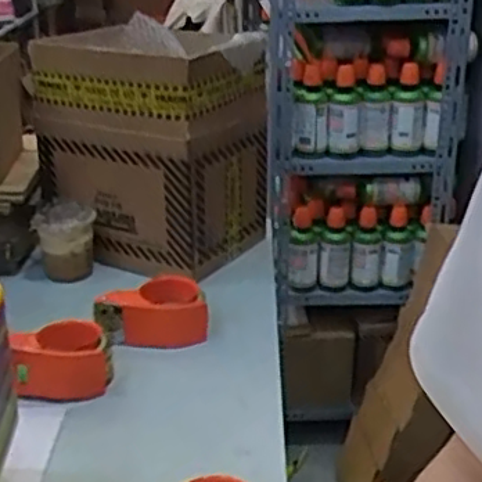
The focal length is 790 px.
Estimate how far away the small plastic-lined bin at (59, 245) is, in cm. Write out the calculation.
Endpoints: (63, 199), (63, 282)
True size ≈ 12.8 cm
Apparent size = 282 - 199 = 83 px
Depth = focal length * true size / apparent size = 790 * 12.8 / 83 = 121.8 cm
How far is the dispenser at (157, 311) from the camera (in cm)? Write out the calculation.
Endpoints: (93, 311), (208, 311)
True size ≈ 15.0 cm
Apparent size = 208 - 93 = 115 px
Depth = focal length * true size / apparent size = 790 * 15.0 / 115 = 103.0 cm
